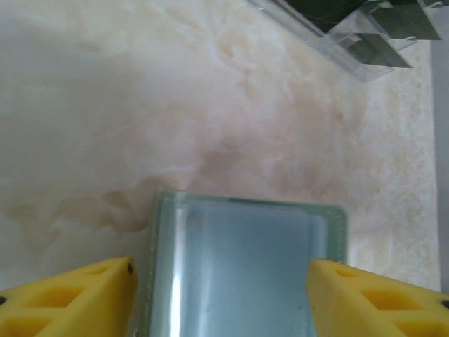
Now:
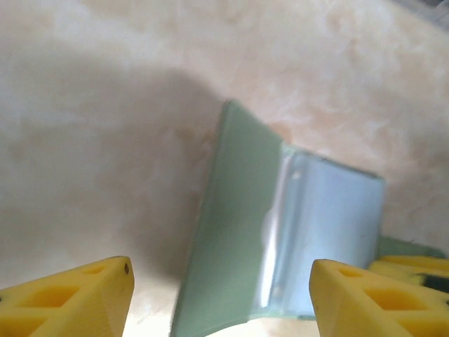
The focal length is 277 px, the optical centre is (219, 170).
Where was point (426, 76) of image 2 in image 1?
[316, 104]
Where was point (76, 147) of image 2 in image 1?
out of view
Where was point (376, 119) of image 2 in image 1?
[273, 153]
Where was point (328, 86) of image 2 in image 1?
[222, 123]
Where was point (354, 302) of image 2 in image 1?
on the gripper
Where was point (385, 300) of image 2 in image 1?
on the gripper
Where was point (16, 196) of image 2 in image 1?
out of view
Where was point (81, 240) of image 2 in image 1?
out of view
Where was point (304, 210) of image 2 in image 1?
[198, 275]
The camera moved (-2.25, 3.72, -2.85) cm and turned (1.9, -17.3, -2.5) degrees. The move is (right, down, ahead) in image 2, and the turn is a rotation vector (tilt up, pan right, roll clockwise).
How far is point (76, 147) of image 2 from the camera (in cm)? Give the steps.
Match in image 1: out of view, so can't triangulate
Depth by eye ≈ 12.9 cm
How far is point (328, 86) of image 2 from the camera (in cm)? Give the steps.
Match in image 1: (222, 123)
Lens distortion: small
With the camera's turn undone = (222, 123) rotated by (-1.9, 17.3, 2.5) degrees = (310, 132)
Disparity in y = 132 - 86 = 46 px
Pixels from centre = 132 - 170 = -38 px
Depth = (focal length · move down - pixels from centre · move ahead) / disparity = (277 · 3.72 - (-38) · (-2.85)) / 46 = (1030.44 - 108.3) / 46 = 922.14 / 46 = 20.0 cm
